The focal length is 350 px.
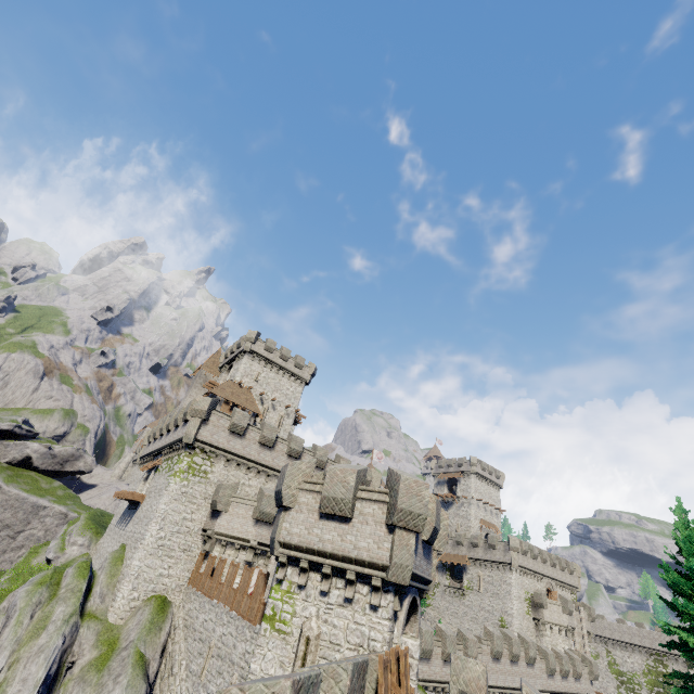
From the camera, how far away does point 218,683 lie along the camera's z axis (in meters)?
16.8

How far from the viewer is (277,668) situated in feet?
40.3

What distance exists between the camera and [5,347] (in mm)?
75750

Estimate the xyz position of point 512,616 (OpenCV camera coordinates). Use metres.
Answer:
(23.05, 37.57, 48.38)

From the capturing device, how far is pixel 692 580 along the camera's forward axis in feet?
61.8

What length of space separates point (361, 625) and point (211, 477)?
19.8 m

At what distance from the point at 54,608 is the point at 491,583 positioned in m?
54.4

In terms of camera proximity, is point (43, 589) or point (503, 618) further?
point (503, 618)

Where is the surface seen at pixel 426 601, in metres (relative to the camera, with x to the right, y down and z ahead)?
(13.51, 43.10, 58.81)

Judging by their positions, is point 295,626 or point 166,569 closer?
point 295,626

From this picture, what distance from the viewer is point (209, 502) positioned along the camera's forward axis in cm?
2759

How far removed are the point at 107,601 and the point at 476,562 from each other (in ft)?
171

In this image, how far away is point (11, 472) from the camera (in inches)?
1988

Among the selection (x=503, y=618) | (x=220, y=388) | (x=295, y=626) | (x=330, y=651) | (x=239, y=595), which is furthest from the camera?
(x=503, y=618)

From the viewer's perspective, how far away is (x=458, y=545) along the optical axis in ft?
193

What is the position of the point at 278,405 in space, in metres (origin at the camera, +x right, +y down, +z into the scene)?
(-9.47, 7.98, 47.72)

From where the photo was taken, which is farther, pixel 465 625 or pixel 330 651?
pixel 465 625

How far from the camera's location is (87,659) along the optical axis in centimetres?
1995

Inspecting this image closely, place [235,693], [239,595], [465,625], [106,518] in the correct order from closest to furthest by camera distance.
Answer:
[235,693] → [239,595] → [106,518] → [465,625]

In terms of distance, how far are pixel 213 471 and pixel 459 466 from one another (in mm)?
57762

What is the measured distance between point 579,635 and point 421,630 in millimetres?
39941

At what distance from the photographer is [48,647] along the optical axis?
18.5m

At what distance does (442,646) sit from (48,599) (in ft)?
95.0
